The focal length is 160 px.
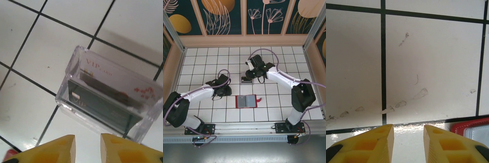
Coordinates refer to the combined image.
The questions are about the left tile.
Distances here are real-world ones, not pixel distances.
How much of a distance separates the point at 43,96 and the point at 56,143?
0.537ft

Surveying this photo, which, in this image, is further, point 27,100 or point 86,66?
point 27,100

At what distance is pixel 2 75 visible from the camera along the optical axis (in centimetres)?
25.5

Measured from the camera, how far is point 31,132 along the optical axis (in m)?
0.232

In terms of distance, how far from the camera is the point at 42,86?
0.777ft

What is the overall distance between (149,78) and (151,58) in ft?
0.086

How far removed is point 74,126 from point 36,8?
0.633 ft

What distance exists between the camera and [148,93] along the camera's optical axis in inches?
5.92

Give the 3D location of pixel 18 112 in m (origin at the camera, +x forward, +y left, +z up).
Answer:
(0.241, 0.096, -0.048)

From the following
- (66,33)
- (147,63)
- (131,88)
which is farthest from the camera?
(66,33)

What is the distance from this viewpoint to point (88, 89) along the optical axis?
165mm

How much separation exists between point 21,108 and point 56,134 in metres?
0.067

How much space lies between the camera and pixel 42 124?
230 mm

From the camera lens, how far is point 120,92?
173 mm

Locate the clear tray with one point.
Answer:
(70, 103)

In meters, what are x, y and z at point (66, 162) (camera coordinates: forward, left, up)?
(0.061, 0.006, -0.032)

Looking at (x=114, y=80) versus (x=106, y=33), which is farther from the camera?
(x=106, y=33)

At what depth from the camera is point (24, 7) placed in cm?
26.1
